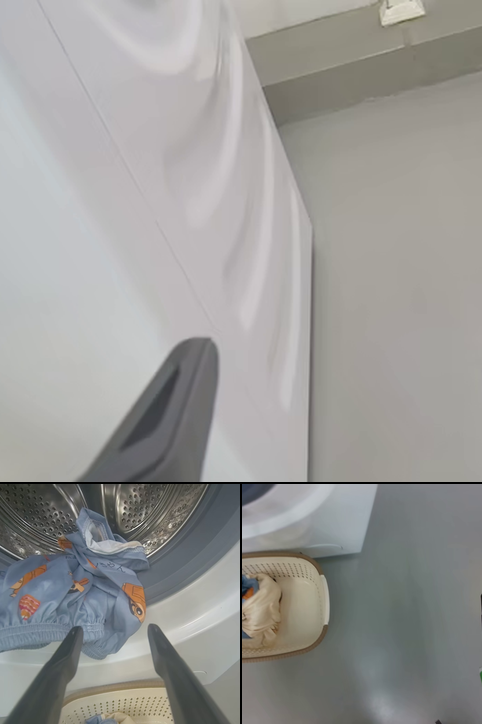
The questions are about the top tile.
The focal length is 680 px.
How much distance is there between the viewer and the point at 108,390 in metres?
0.407

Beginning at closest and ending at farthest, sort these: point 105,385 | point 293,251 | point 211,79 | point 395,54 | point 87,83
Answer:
point 87,83 < point 105,385 < point 211,79 < point 293,251 < point 395,54

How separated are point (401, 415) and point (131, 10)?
400 millimetres

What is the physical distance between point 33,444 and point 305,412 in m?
0.253

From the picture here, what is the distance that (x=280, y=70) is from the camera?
1174mm

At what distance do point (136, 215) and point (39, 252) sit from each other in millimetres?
54

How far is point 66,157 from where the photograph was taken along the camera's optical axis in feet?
1.067

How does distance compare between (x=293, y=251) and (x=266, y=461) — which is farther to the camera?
(x=293, y=251)

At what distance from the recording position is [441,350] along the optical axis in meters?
0.643

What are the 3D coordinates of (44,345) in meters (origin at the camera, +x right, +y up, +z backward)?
(-0.108, -0.058, -0.387)

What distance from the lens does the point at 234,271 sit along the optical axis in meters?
0.514

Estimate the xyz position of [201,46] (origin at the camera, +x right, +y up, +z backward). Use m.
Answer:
(-0.031, 0.156, -0.571)

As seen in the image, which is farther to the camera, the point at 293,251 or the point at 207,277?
the point at 293,251

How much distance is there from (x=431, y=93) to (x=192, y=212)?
2.450ft

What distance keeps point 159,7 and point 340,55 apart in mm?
698

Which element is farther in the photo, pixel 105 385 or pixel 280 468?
pixel 280 468

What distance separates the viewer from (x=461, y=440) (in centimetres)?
55.3

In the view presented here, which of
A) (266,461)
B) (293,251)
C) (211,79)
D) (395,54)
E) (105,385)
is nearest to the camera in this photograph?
(105,385)

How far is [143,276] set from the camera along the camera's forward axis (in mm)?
365

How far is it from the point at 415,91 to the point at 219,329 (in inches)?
30.74

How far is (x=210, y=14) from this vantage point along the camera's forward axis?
62.3 centimetres

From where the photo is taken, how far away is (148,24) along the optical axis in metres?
0.464

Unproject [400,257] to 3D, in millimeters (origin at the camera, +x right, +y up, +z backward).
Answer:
(185, -18, -783)
